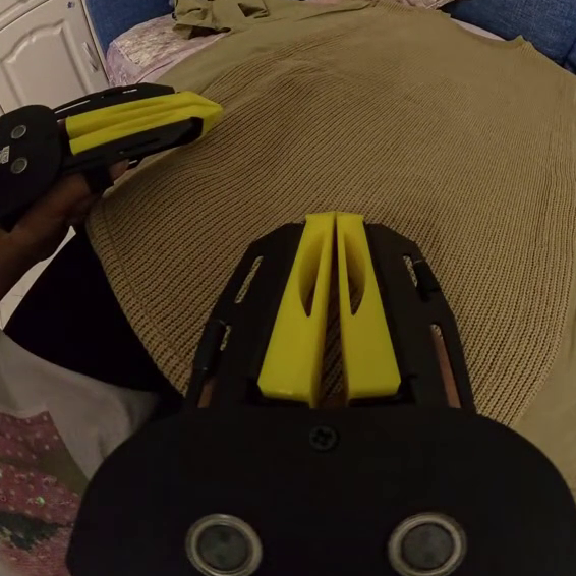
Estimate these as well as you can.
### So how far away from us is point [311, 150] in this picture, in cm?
I'd say 42.5 cm.

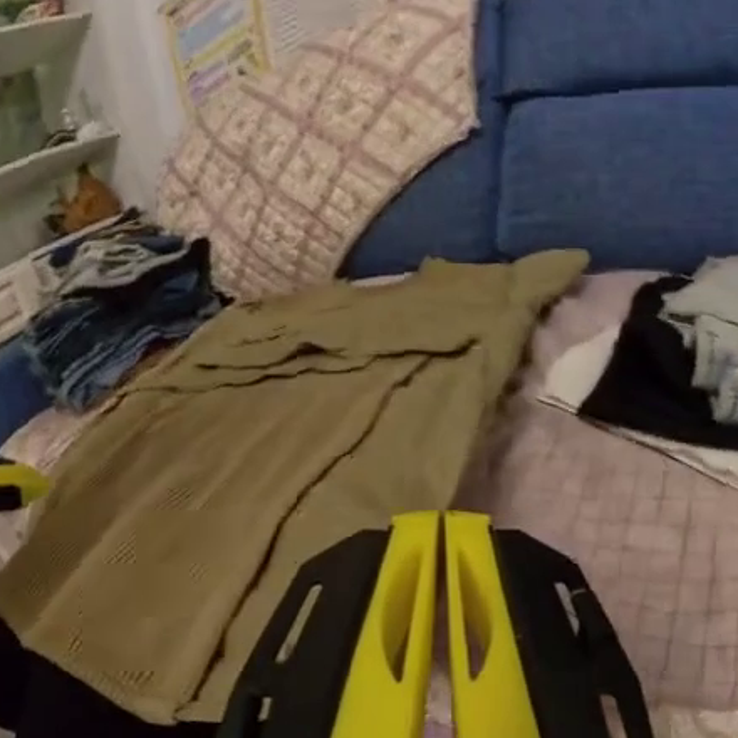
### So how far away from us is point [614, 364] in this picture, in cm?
I'd say 59.8 cm.

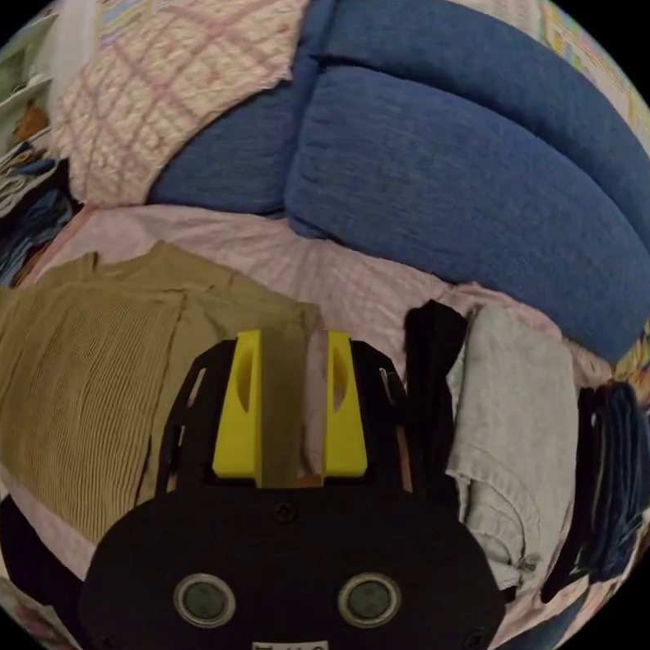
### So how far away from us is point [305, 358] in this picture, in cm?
I'd say 43.0 cm.

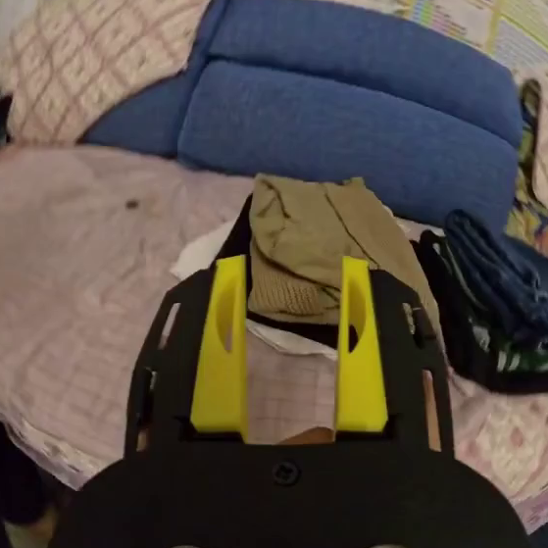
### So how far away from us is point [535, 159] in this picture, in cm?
I'd say 101.5 cm.

